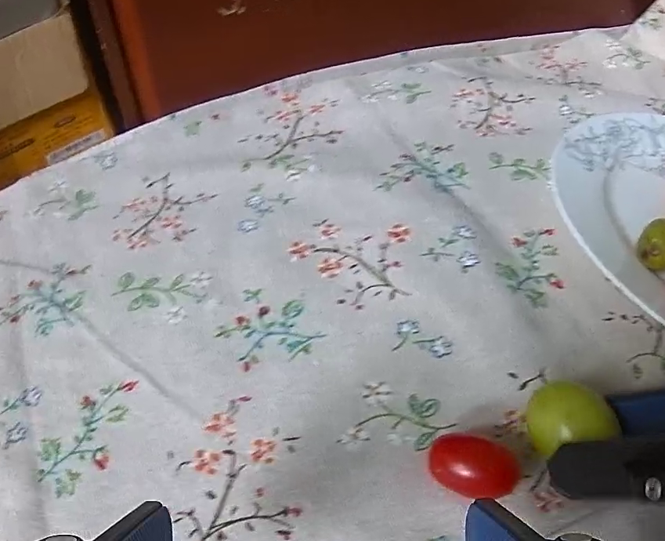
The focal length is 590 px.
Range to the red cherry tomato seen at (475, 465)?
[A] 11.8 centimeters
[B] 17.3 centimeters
[B] 17.3 centimeters
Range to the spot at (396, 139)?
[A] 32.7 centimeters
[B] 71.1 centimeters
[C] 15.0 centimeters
[A] 32.7 centimeters
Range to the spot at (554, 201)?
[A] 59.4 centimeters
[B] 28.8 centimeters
[B] 28.8 centimeters
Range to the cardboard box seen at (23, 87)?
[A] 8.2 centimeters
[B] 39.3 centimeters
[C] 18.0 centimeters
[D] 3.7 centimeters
[B] 39.3 centimeters
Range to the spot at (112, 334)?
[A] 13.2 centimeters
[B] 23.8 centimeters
[B] 23.8 centimeters
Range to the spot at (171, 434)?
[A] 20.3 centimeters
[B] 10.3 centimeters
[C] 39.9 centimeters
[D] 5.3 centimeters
[A] 20.3 centimeters
